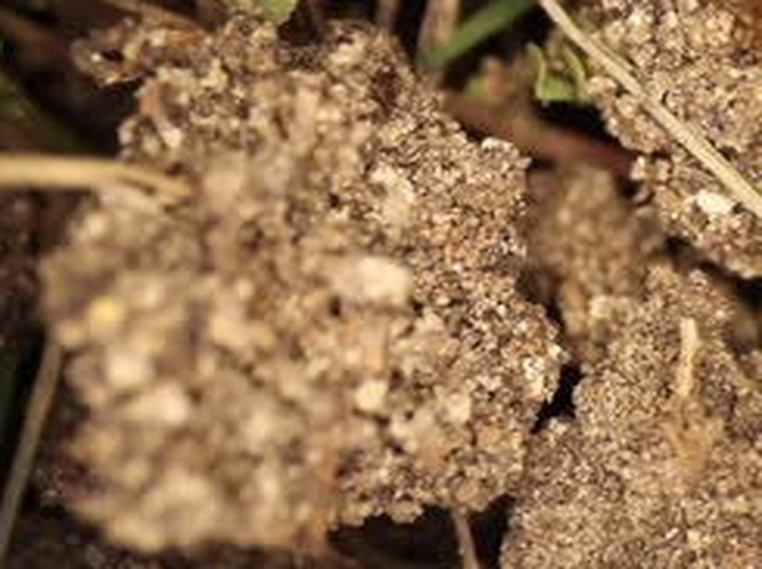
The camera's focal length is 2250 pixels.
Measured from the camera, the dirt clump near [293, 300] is 7.1 centimetres away.
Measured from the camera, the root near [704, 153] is 7.8 centimetres away.
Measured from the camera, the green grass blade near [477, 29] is 8.5 centimetres away.
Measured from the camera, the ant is 7.5 centimetres away.
